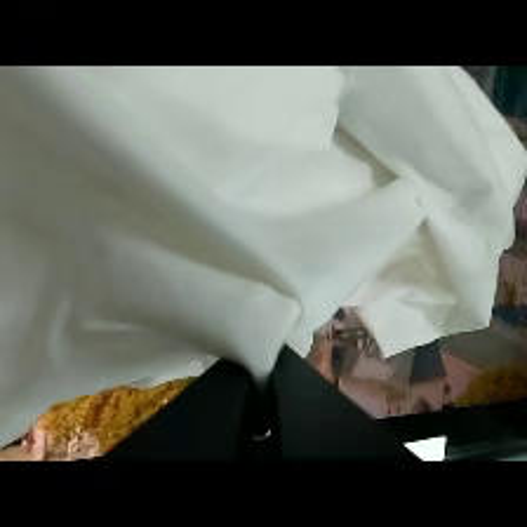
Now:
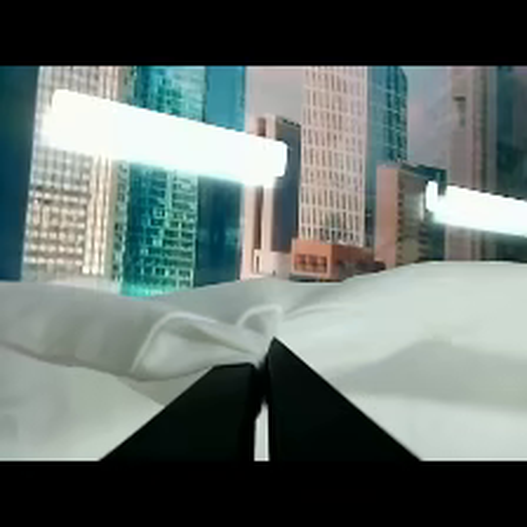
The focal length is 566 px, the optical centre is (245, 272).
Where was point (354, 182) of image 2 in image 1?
out of view
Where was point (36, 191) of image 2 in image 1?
out of view
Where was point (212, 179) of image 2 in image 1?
out of view
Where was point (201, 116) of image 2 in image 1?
out of view
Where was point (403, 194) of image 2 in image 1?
out of view
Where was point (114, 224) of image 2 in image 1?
out of view
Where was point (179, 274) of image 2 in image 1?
out of view
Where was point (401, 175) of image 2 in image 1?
out of view
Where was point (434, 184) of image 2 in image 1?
out of view
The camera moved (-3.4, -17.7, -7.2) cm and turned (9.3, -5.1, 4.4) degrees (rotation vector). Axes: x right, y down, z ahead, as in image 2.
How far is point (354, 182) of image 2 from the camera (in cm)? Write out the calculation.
Same point in image 1: out of view, so can't triangulate
Estimated depth ≈ 42.6 cm
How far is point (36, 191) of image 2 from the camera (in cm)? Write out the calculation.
Same point in image 1: out of view, so can't triangulate
Estimated depth ≈ 30.6 cm
